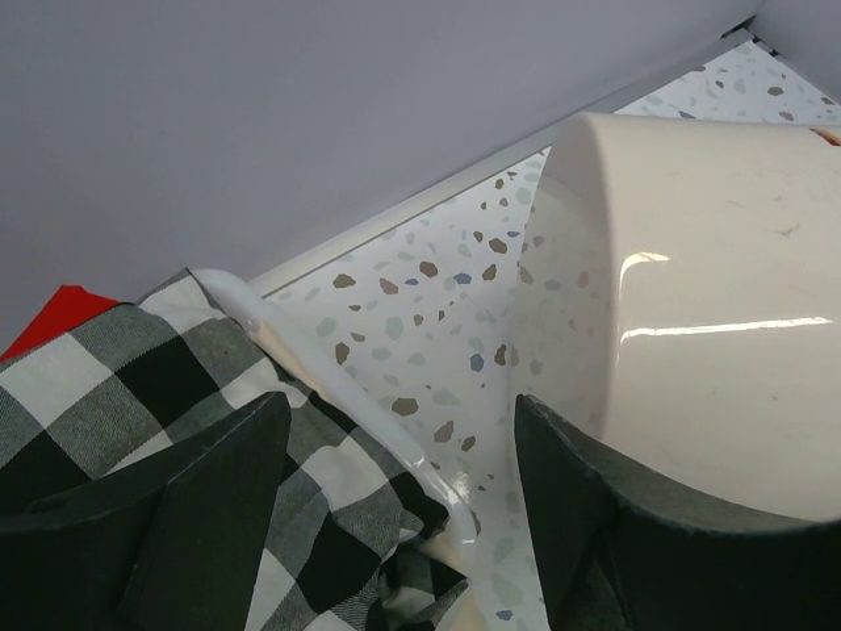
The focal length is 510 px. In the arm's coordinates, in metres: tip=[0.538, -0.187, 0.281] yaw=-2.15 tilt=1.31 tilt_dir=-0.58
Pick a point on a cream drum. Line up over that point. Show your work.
Cream drum: pixel (697, 303)
Spot straight below the gripper: (409, 485)
Error right in the picture ≈ 0.108 m
Error up in the picture ≈ 0.045 m
Picture right, in the arm's axes = (cos(yaw), sin(yaw)) = (cos(-2.15), sin(-2.15)) = (-0.547, -0.837)
Picture up, in the arm's axes = (-sin(yaw), cos(yaw)) = (0.837, -0.547)
Move = error right × picture right + error up × picture up = 0.108 × (-0.547, -0.837) + 0.045 × (0.837, -0.547) = (-0.021, -0.115) m
Target = tip + move = (0.538, -0.187) + (-0.021, -0.115) = (0.517, -0.302) m
Length of the move = √((-0.021)² + (-0.115)²) = 0.117 m
Already lined up (within 0.02 m)? 0.117 ≥ 0.02, so no
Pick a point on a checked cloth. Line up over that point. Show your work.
Checked cloth: pixel (132, 395)
Spot straight below the gripper: (409, 485)
Error right in the picture ≈ -0.148 m
Error up in the picture ≈ 0.042 m
Picture right, in the arm's axes = (cos(yaw), sin(yaw)) = (cos(-2.15), sin(-2.15)) = (-0.547, -0.837)
Picture up, in the arm's axes = (-sin(yaw), cos(yaw)) = (0.837, -0.547)
Move = error right × picture right + error up × picture up = -0.148 × (-0.547, -0.837) + 0.042 × (0.837, -0.547) = (0.116, 0.101) m
Target = tip + move = (0.538, -0.187) + (0.116, 0.101) = (0.654, -0.086) m
Length of the move = √(0.116² + 0.101²) = 0.154 m
Already lined up (within 0.02 m)? 0.154 ≥ 0.02, so no
